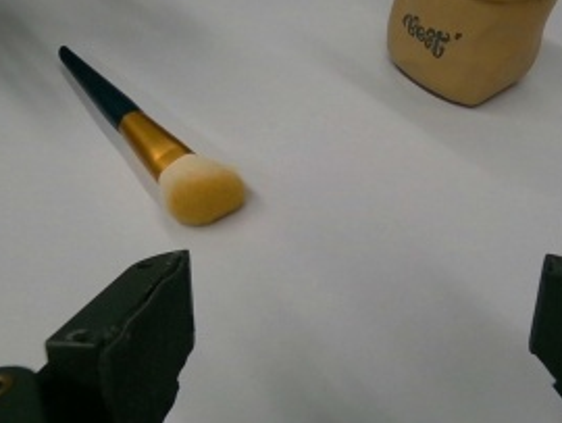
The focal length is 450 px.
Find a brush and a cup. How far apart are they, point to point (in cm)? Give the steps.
Brush: pixel (152, 142), depth ≈ 21.0 cm
Cup: pixel (465, 40), depth ≈ 22.0 cm
Gap in the image plane ≈ 15.8 cm
Depth gap = 22.0 − 21.0 = 1.0 cm
Total distance = √(gap in the image plane² + depth gap²) = √(15.8² + 1.0²) = 15.8 cm
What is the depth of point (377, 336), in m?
0.168
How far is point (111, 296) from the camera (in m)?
0.076
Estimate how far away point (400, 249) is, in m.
0.192
